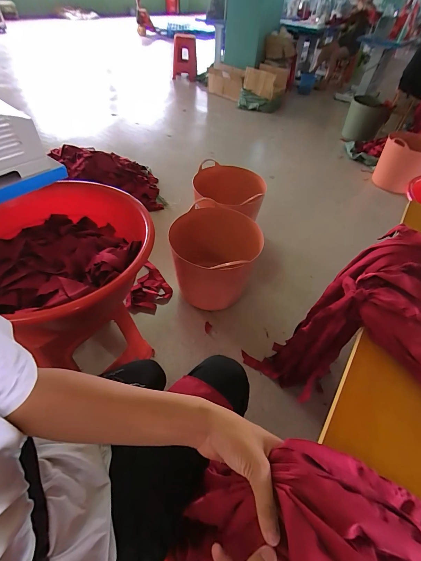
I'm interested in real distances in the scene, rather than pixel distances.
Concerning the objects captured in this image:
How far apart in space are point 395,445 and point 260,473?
0.26 m

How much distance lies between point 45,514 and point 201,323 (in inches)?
40.05

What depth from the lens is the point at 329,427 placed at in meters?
0.39

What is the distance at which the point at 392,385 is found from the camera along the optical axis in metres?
0.43

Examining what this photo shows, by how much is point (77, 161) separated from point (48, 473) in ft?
6.36

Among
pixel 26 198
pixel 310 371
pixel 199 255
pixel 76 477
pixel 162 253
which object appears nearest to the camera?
pixel 76 477

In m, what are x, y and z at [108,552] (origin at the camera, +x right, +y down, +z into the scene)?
(-0.134, 0.358, 0.349)

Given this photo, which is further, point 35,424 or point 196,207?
point 196,207

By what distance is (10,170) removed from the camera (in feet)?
2.22

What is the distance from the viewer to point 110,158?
6.270ft

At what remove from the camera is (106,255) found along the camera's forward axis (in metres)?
0.65

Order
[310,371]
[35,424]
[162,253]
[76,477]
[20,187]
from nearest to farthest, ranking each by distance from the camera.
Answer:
[35,424]
[76,477]
[20,187]
[310,371]
[162,253]

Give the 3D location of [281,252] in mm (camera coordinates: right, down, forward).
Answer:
(452, -180, 1685)

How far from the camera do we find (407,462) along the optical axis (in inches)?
14.83

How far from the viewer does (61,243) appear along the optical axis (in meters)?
0.74

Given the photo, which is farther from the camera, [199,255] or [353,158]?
[353,158]

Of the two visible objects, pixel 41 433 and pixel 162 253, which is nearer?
pixel 41 433

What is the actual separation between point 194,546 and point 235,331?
932 mm

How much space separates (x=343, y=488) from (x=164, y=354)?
3.481ft

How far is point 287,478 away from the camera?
0.872 feet

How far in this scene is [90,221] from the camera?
91.7cm

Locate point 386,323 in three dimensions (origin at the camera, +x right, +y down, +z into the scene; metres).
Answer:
(0.304, 0.074, 0.455)

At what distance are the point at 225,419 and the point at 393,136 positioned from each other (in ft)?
8.11
